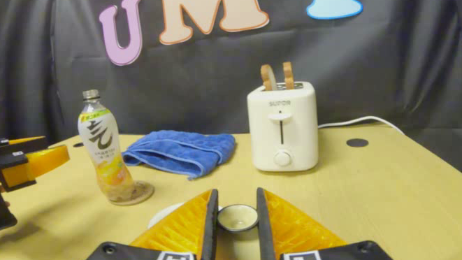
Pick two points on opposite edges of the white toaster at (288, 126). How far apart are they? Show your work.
True span ~ 12.8 cm
Edges: (250, 130), (317, 124)
Apparent span = sqrt((317 - 250)**2 + (130 - 124)**2) = 67 px
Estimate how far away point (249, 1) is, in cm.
68.1
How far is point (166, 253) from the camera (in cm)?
6.4
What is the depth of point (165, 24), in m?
0.75
